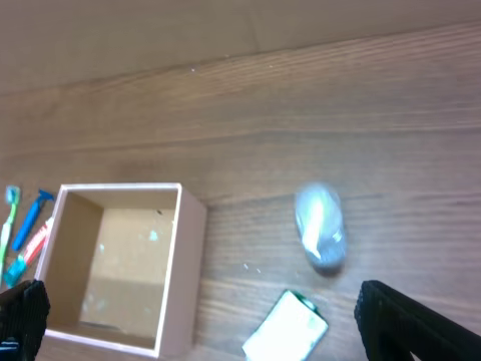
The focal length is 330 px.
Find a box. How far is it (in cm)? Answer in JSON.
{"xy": [118, 271], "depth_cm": 49.3}
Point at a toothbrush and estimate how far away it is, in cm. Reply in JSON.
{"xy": [12, 195], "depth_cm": 63.3}
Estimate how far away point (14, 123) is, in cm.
73.0
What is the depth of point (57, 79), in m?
0.697
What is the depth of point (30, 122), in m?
0.712
